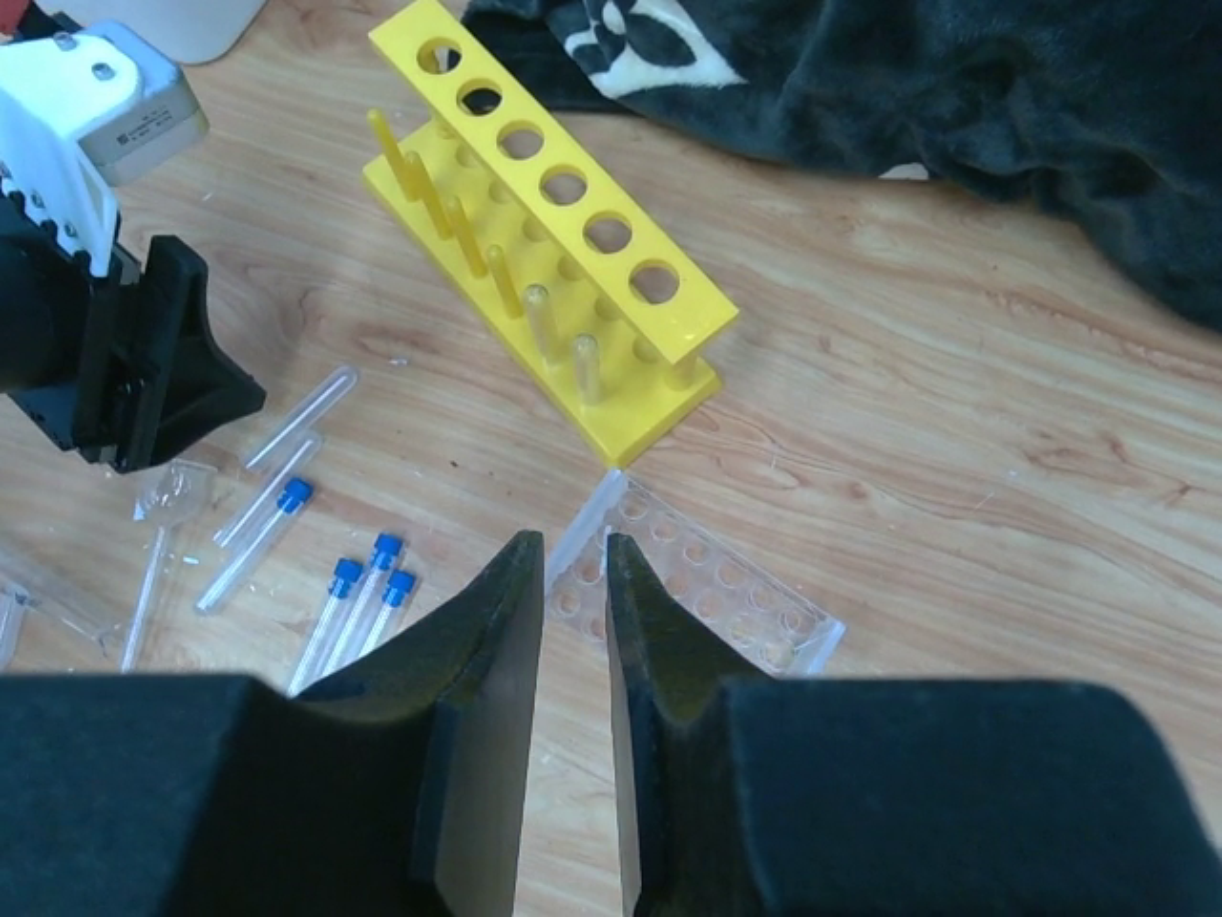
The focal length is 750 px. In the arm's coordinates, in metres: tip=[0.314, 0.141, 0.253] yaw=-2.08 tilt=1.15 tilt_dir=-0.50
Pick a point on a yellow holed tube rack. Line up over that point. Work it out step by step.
Yellow holed tube rack: pixel (493, 211)
Going straight down, the gripper lands at: (600, 623)
Gap right in the image ~ -0.061 m
Gap up in the image ~ 0.227 m
Image right, in the arm's axes = (cos(yaw), sin(yaw)) = (cos(-2.08), sin(-2.08)) = (-0.487, -0.873)
Image up, in the arm's axes = (-sin(yaw), cos(yaw)) = (0.873, -0.487)
Move = gap right * image right + gap up * image up = -0.061 * (-0.487, -0.873) + 0.227 * (0.873, -0.487) = (0.228, -0.057) m
Target = tip + move = (0.314, 0.141) + (0.228, -0.057) = (0.542, 0.084) m
Distance to move = sqrt(0.228**2 + (-0.057)**2) = 0.235 m
Lined up before the move (within 0.02 m)? 0.235 >= 0.02, so no
